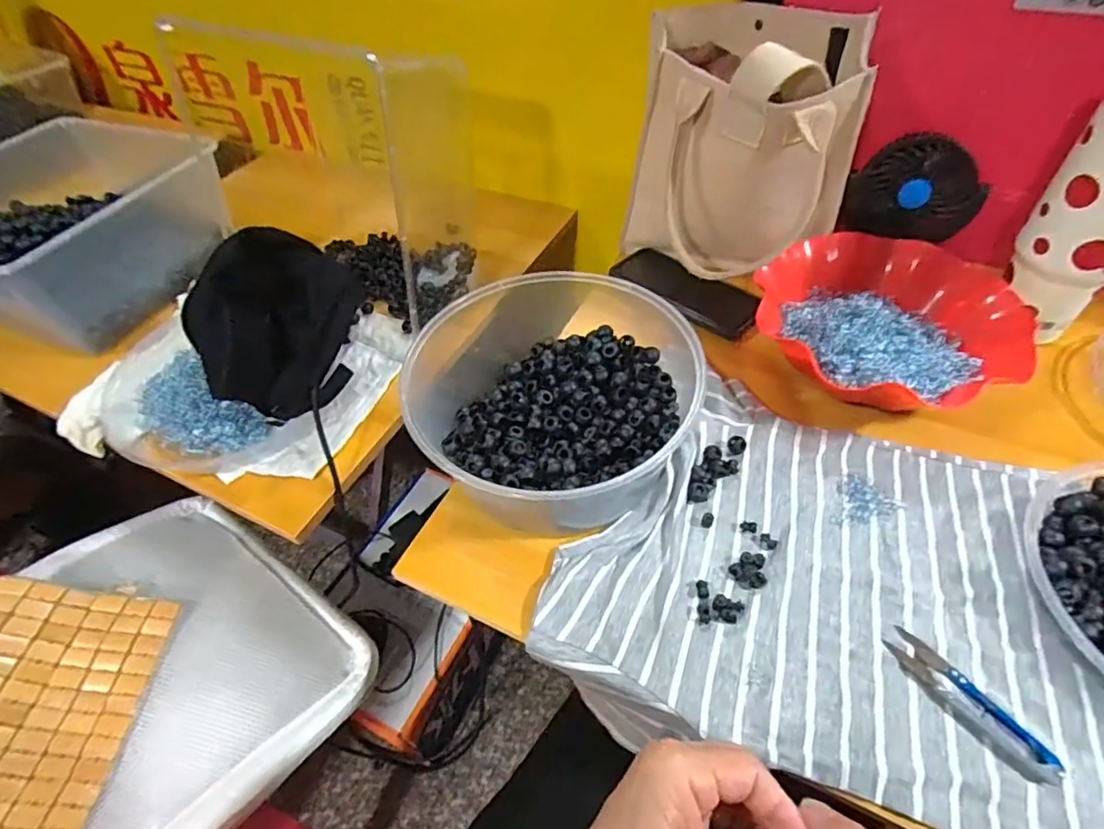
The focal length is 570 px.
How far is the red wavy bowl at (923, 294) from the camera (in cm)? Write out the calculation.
Edges: (756, 310), (1035, 347)
Actual size: about 26.2 cm
Size in pixels = sqrt((1035 - 756)^2 + (347 - 310)^2) = 281 px
Distance from the camera = focal length * actual size / size in pixels = 570 * 26.2 / 281 = 53.1 cm
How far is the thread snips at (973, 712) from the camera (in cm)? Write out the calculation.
Edges: (884, 632), (1060, 777)
Actual size: about 14.0 cm
Size in pixels = sqrt((1060 - 884)^2 + (777 - 632)^2) = 228 px
Distance from the camera = focal length * actual size / size in pixels = 570 * 14.0 / 228 = 35.0 cm
